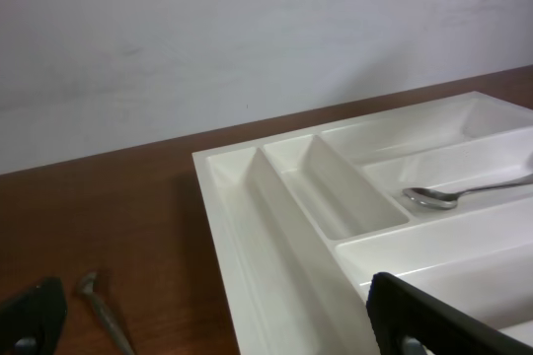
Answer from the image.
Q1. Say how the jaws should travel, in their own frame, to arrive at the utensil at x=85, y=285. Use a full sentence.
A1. Move 0.134 m to the left, 0.166 m down and 0.170 m forward.

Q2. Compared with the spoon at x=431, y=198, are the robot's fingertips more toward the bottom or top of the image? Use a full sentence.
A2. The robot's fingertips are nearer the bottom of the image than the spoon at x=431, y=198.

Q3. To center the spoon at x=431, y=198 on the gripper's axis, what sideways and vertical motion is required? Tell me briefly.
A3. Shift 0.237 m to the right and 0.104 m down.

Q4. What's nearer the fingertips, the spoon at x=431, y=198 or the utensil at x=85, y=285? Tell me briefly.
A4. the utensil

